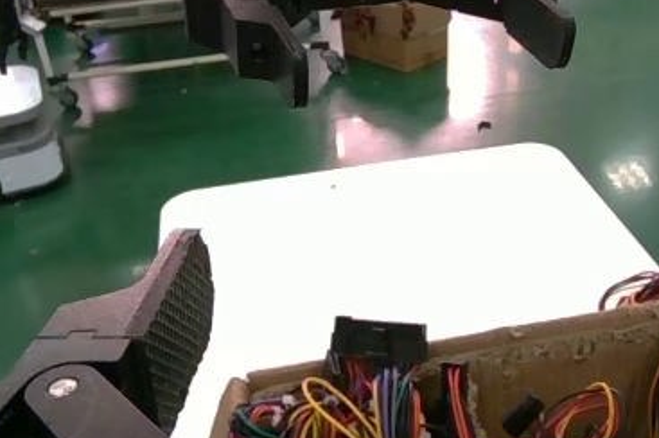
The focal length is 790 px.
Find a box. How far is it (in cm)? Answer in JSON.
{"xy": [394, 31], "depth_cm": 286.6}
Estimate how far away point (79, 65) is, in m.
3.066
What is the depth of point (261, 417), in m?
0.370
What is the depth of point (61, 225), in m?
2.160
